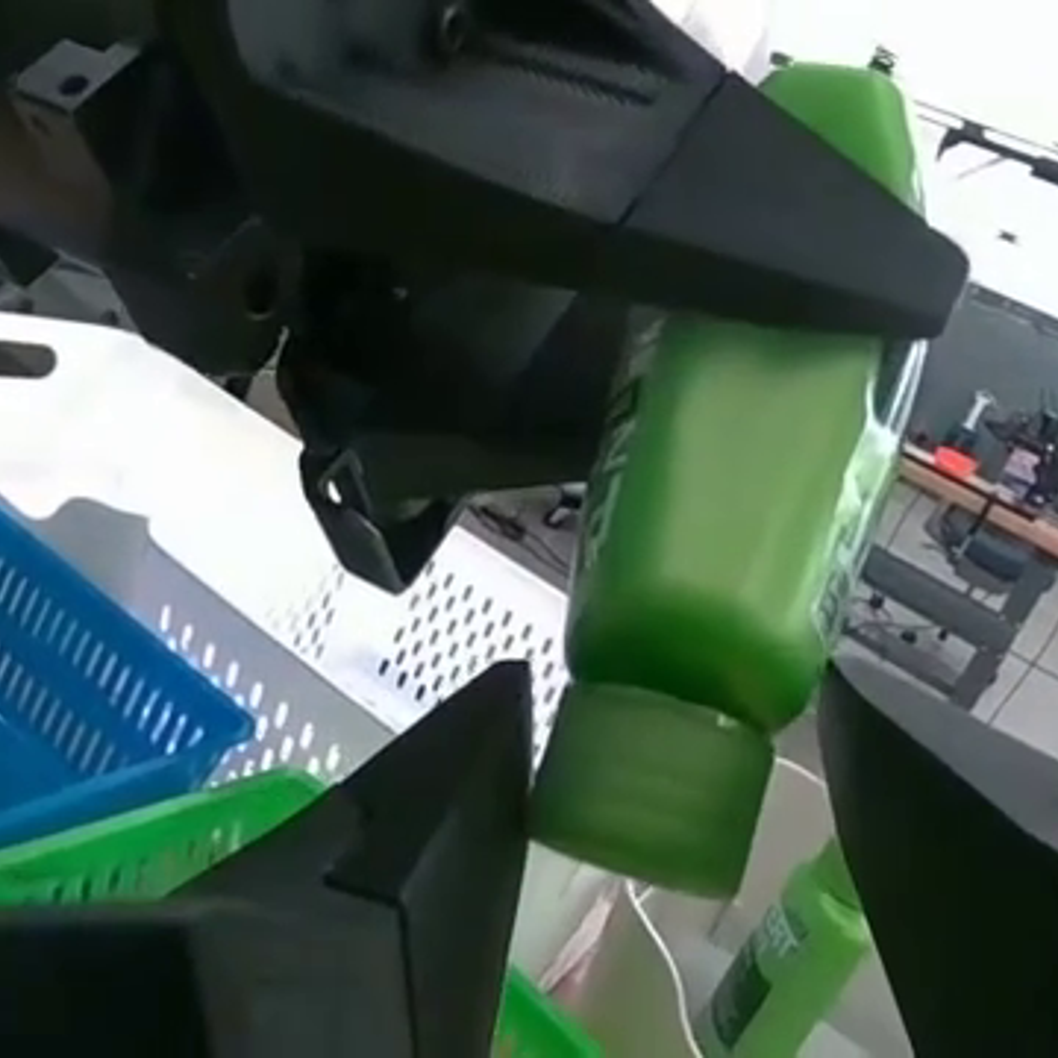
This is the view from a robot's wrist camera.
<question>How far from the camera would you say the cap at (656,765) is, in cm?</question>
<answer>9.4 cm</answer>
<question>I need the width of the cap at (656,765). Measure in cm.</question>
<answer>2.2 cm</answer>
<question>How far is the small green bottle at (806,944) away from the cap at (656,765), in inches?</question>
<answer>8.7 in</answer>
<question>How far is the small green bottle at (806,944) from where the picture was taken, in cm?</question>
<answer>28.2 cm</answer>
